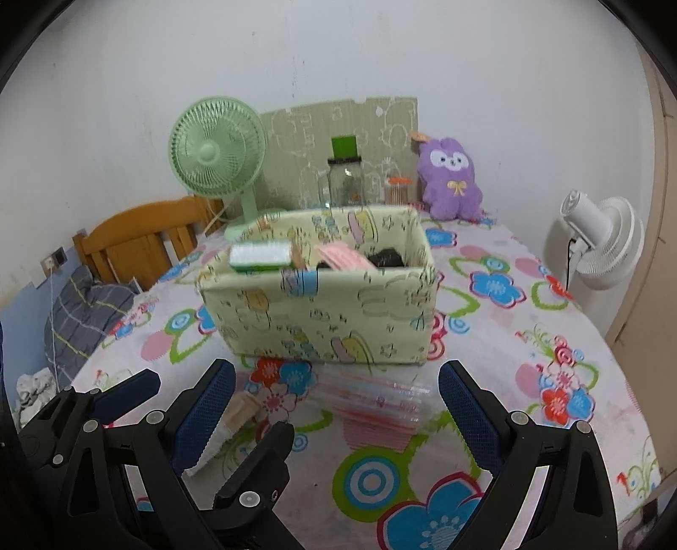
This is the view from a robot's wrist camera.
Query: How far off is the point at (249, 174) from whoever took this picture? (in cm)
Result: About 45.2 centimetres from the camera.
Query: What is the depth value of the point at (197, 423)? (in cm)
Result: 7.1 centimetres.
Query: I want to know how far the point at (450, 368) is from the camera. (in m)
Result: It's about 0.102 metres away.
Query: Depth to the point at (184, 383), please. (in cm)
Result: Roughly 22.5 centimetres.
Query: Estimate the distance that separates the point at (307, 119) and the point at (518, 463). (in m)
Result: Around 0.698 metres.
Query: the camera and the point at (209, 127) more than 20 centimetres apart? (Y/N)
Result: Y
